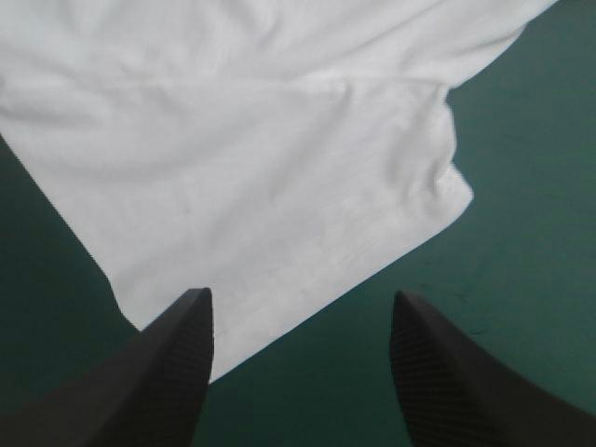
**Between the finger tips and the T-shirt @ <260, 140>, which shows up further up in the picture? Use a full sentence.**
The T-shirt @ <260, 140> is further up in the picture.

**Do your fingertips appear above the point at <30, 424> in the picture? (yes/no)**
Yes.

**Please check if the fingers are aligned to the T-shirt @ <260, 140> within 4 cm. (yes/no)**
Yes

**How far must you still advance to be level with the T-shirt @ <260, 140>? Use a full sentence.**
The gripper's remaining advance to be level with the T-shirt @ <260, 140> is 12.9 cm.

